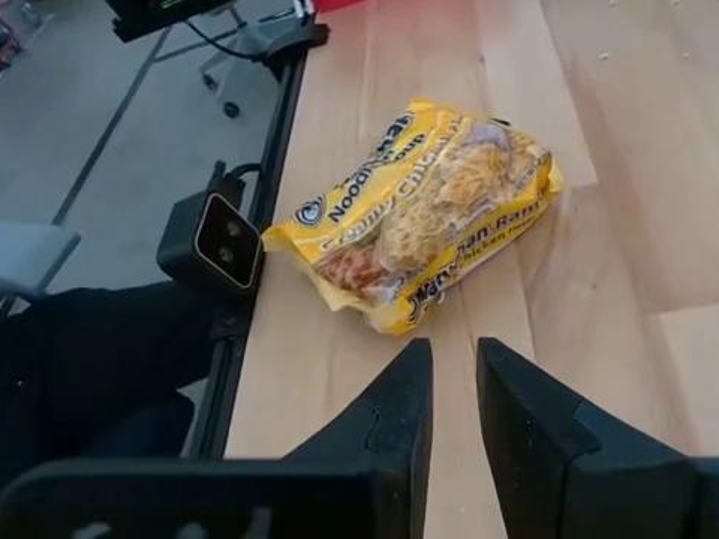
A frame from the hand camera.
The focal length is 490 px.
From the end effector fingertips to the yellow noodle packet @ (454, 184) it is 0.128 meters.
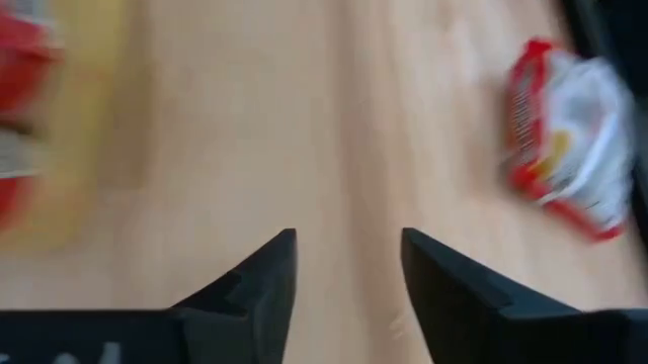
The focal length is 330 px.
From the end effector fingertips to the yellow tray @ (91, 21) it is 0.190 meters.
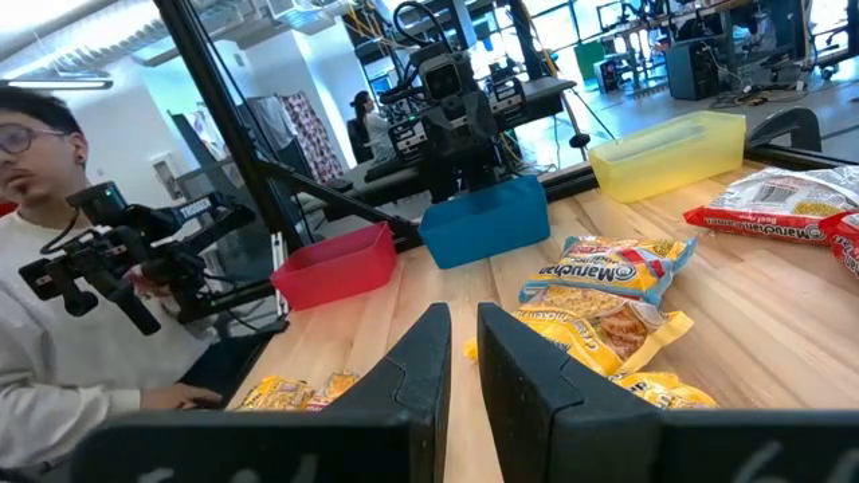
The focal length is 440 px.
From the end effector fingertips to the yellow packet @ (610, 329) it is 0.248 meters.
